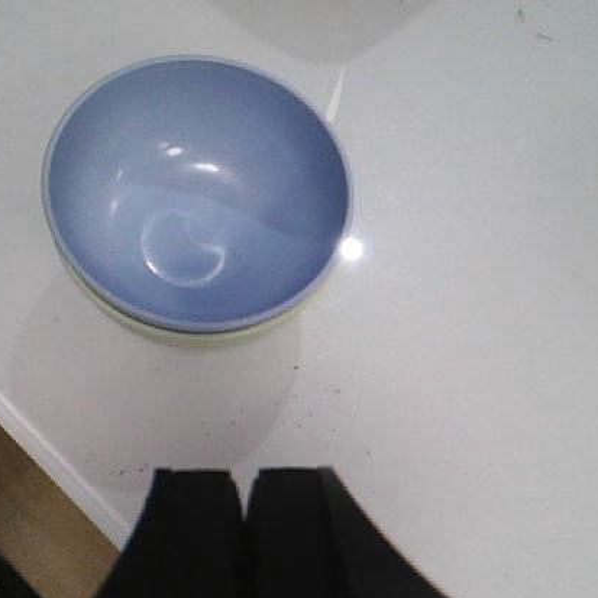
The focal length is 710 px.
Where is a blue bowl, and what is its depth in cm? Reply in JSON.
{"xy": [196, 181], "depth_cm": 37.0}
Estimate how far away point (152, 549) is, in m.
0.091
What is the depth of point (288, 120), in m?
0.340
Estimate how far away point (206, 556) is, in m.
0.090
